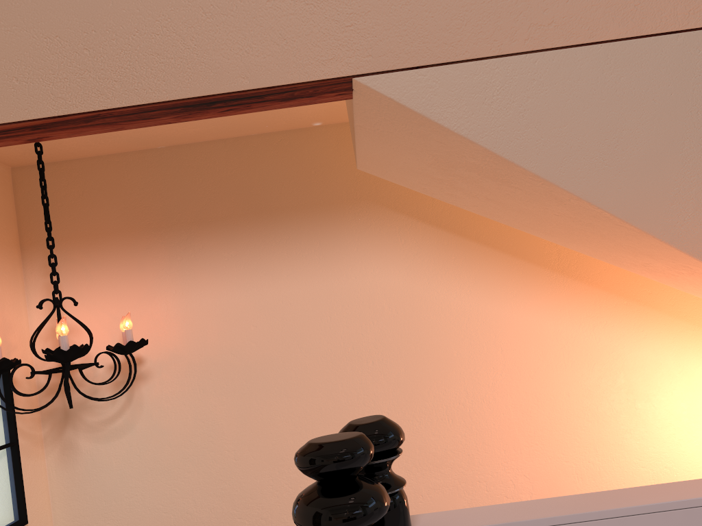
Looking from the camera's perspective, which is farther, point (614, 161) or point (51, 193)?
point (51, 193)

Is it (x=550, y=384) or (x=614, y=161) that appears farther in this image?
(x=550, y=384)

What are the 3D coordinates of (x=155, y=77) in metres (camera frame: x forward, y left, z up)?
(1.27, 0.41, 0.44)

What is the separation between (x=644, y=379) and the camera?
2.57 m

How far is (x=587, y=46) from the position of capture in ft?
4.33

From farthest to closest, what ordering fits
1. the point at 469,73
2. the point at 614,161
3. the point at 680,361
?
the point at 680,361 → the point at 614,161 → the point at 469,73

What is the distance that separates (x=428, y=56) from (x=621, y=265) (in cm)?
110

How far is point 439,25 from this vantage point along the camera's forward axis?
125 centimetres

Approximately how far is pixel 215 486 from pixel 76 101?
1814mm

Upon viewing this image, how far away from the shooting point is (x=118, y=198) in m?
2.68

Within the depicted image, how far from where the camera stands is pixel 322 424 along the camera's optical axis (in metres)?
2.60

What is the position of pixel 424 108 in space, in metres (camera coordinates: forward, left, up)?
(1.37, -0.17, 0.40)

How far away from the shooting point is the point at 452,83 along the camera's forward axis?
52.8 inches

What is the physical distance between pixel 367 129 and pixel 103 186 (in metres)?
1.56

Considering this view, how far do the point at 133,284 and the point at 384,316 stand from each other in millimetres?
1100

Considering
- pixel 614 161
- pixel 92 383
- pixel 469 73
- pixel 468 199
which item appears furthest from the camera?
pixel 92 383

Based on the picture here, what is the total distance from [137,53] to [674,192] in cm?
130

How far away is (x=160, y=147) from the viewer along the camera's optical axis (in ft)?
8.86

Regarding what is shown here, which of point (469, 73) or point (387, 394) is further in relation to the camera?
point (387, 394)

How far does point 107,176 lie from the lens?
2.69 meters

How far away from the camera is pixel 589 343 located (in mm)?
2583

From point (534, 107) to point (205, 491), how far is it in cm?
206

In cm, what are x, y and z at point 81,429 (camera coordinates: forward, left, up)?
(262, 116, -61)
